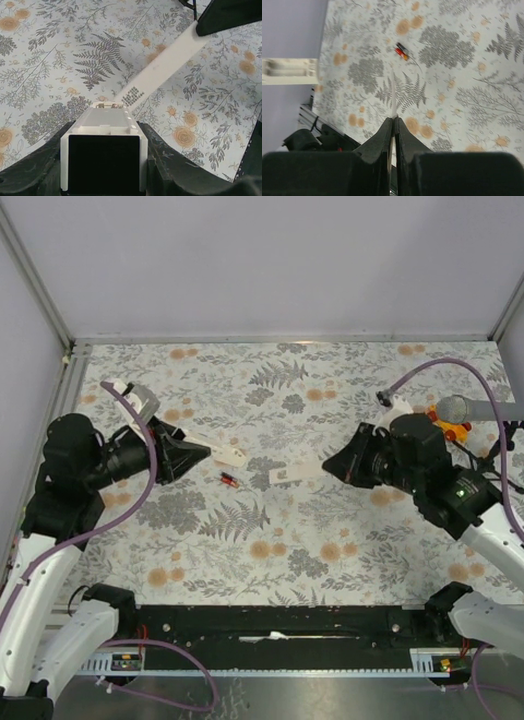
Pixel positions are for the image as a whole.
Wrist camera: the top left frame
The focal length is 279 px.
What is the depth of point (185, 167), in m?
0.085
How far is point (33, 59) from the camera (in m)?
0.532
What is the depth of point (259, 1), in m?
0.284
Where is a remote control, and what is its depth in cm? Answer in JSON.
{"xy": [163, 68], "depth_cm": 31.7}
